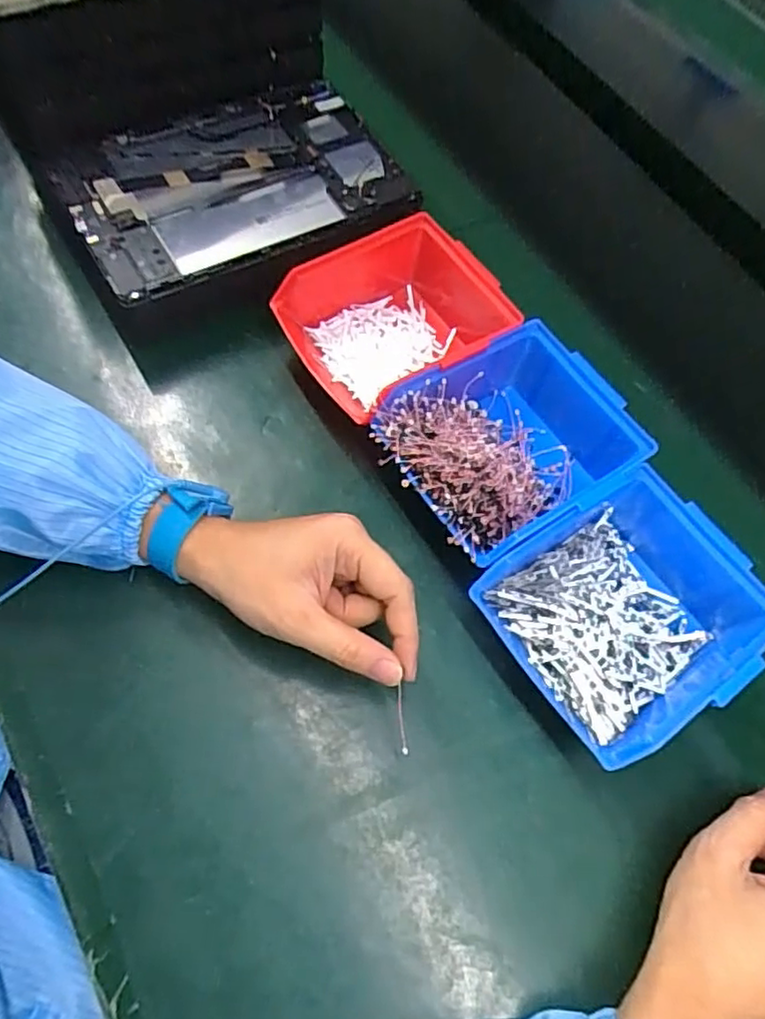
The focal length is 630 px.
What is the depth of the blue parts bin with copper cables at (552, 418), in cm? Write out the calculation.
Edges: (455, 539), (637, 423)
Physical size ≈ 14.4 cm
Apparent size = √((637 − 455)² + (539 − 423)²) = 216 px
Depth = focal length × physical size / apparent size = 630 × 14.4 / 216 = 42.0 cm
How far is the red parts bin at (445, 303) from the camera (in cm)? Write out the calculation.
Edges: (303, 365), (473, 253)
Physical size ≈ 14.8 cm
Apparent size = √((473 − 303)² + (365 − 253)²) = 204 px
Depth = focal length × physical size / apparent size = 630 × 14.8 / 204 = 45.7 cm
